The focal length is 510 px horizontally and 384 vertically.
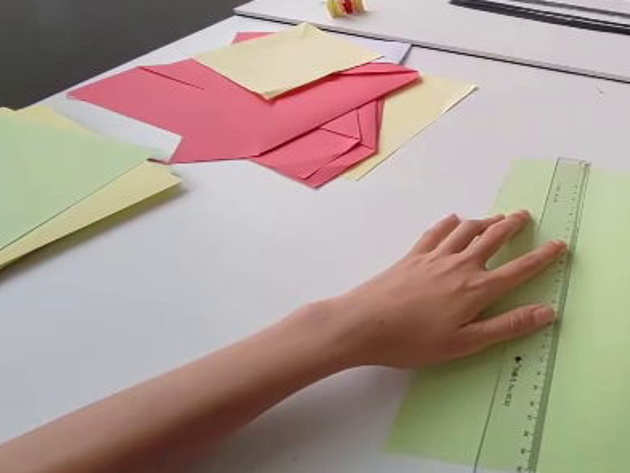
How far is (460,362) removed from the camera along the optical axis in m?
0.342

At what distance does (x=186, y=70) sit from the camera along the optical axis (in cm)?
63.3

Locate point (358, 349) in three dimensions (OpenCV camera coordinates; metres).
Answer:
(0.025, 0.079, 0.318)

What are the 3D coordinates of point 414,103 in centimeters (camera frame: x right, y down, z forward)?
(8.5, -17.8, 53.2)

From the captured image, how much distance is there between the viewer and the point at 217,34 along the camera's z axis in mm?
694

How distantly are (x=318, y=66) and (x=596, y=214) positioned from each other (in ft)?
1.279

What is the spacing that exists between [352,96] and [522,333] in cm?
36.8

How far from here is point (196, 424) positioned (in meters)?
0.320

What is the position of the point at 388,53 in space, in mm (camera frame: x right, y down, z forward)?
(65, -281, 600)

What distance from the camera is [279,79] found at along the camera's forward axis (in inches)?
23.28

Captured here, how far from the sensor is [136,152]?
21.45 inches

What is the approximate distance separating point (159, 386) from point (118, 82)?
1.494ft

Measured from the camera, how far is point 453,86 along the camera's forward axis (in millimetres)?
547

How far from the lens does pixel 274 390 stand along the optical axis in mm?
318

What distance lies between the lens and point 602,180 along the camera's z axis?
0.409 m

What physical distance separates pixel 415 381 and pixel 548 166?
245 mm
